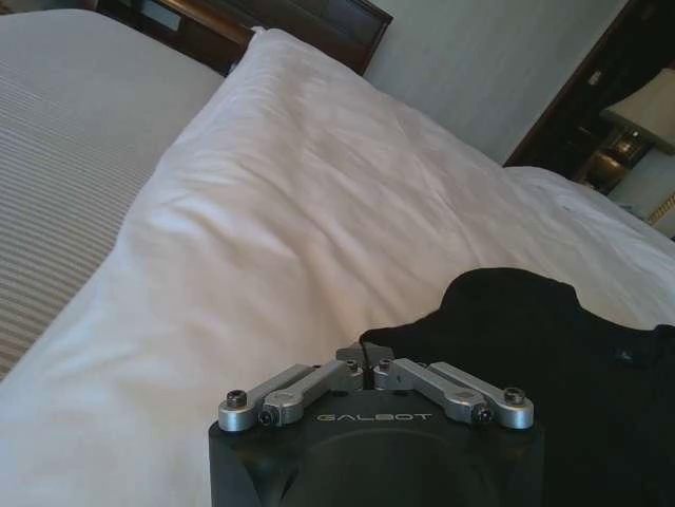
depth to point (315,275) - 29 cm.
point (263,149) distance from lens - 43 cm.
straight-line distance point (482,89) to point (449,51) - 41 cm.
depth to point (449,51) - 313 cm.
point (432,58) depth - 315 cm.
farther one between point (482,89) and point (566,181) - Point (482,89).
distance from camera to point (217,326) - 21 cm.
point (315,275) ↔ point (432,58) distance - 333 cm.
